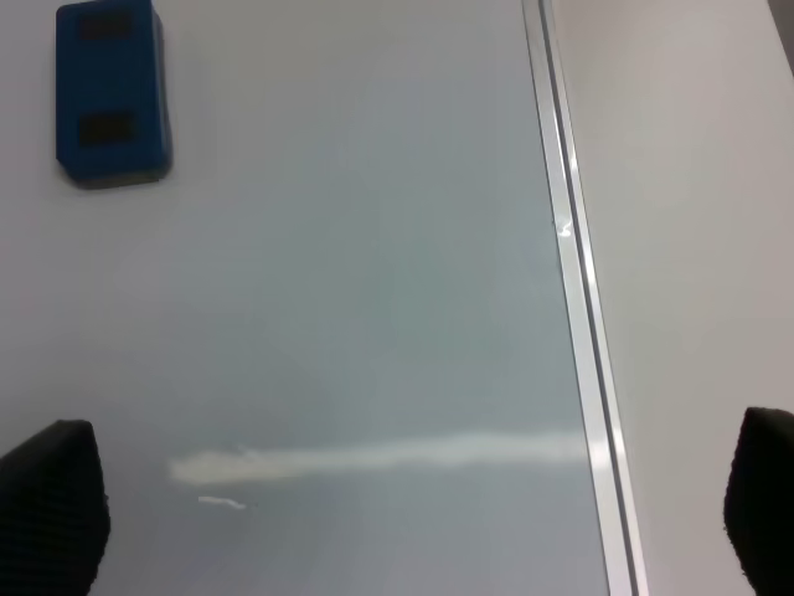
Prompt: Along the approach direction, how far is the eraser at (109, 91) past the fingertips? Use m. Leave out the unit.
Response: 0.323

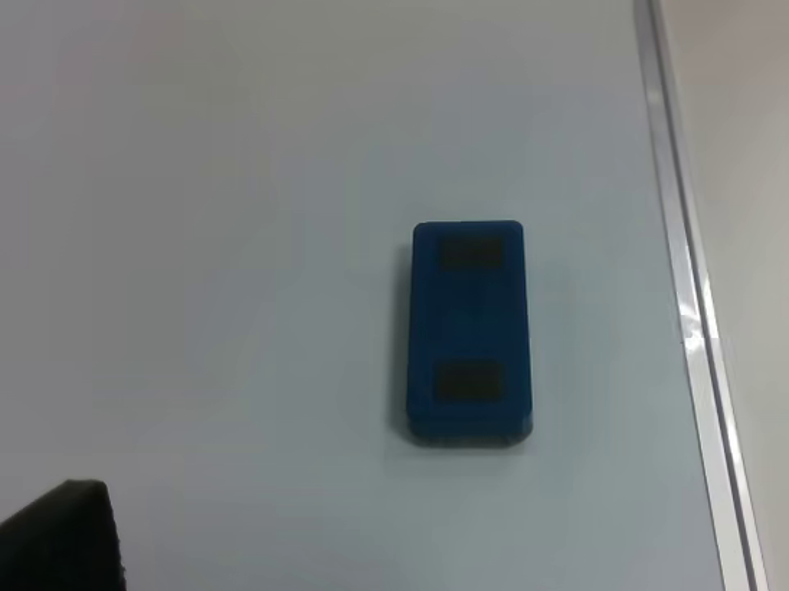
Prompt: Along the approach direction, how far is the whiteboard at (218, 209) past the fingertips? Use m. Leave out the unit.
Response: 0.369

